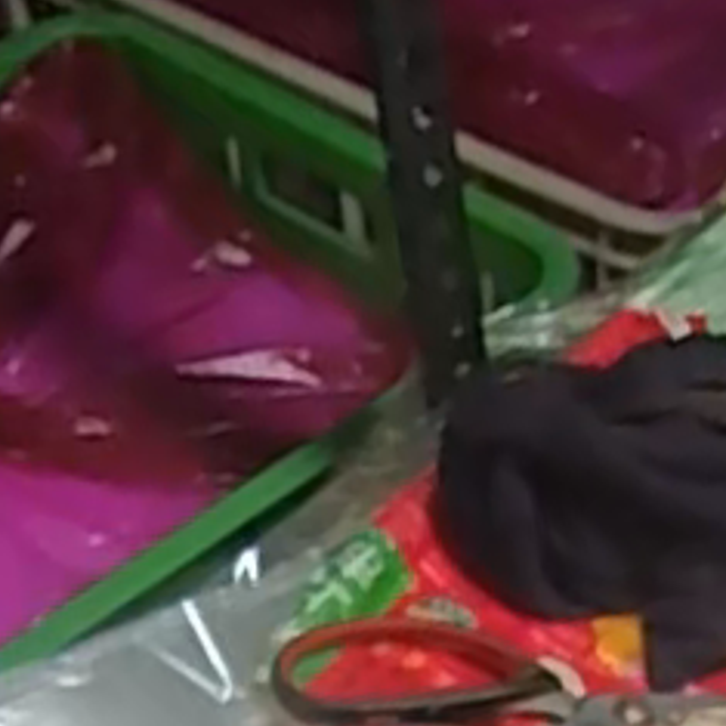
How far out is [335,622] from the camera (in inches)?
24.59

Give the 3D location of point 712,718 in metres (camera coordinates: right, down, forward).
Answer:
(0.116, 0.118, 0.595)

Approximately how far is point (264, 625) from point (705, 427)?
16.5 centimetres

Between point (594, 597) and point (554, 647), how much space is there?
0.074 ft

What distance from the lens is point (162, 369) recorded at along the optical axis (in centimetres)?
96.2

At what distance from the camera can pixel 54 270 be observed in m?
1.026

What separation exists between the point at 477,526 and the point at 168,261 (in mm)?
445

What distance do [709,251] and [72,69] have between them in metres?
0.519

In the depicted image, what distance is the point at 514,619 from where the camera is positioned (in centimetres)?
64.1

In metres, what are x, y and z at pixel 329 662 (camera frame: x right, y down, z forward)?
(-0.011, 0.101, 0.611)

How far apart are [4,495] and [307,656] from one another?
310mm

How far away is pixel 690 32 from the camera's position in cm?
117.8

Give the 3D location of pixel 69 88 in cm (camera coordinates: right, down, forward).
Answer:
(-17.3, -16.2, 111.1)

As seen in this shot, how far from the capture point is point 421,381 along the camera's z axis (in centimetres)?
71.4

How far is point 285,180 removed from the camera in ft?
3.615

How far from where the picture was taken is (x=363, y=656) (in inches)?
24.33

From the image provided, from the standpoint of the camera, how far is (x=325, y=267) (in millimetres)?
1060
